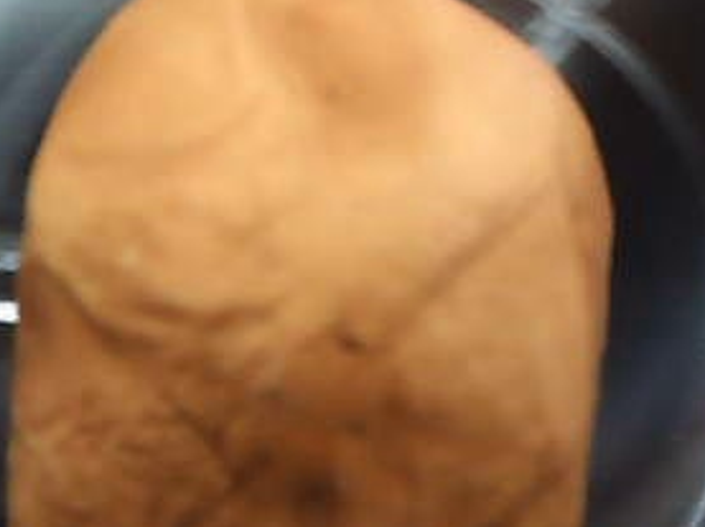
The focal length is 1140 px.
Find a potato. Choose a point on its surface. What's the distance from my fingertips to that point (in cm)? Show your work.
Where the fingertips would meet: pixel (274, 509), depth ≈ 12.3 cm
Potato: pixel (321, 225), depth ≈ 8.4 cm
Forward = object depth - fingertip depth = 8.4 - 12.3 = -3.9 cm
Right of the fingertips ≈ 0.3 cm
Down from the fingertips ≈ -3.0 cm
Distance = √(forward² + right² + down²) = √((-3.9)² + 0.3² + (-3.0)²) = 4.9 cm
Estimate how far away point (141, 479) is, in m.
0.087
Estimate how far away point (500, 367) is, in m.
0.084
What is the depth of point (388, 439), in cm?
8.4
